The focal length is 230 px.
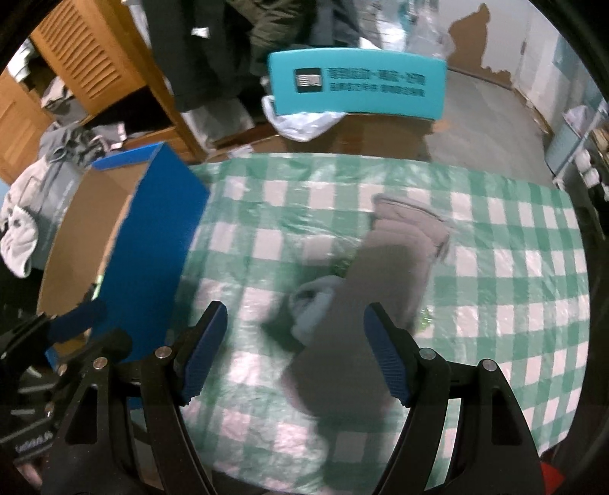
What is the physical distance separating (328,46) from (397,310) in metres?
0.471

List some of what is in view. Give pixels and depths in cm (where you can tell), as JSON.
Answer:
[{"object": "long brown fuzzy sock", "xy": [384, 274], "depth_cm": 16.9}, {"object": "small balled grey sock", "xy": [315, 304], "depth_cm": 18.5}, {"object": "green-and-white checked counter", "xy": [514, 266]}]

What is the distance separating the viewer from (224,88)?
1.479ft

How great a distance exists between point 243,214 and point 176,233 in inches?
3.31

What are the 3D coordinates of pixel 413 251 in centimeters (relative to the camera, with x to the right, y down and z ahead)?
(9.2, 0.4, 16.6)

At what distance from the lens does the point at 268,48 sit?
1.035 feet

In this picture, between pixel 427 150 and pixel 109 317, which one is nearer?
pixel 109 317

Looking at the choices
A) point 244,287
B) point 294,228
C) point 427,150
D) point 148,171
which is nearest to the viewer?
point 148,171

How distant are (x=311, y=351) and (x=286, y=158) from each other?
0.762 feet

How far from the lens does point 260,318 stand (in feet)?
0.780

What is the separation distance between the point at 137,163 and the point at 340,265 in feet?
0.953

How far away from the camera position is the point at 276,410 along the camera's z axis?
197 millimetres

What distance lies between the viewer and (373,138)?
0.472 m

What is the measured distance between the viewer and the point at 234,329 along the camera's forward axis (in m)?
0.234

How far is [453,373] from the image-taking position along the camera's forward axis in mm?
63

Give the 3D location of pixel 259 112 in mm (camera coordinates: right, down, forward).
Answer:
(-128, -483, 744)

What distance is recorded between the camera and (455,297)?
211 mm

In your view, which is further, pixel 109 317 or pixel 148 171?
pixel 148 171
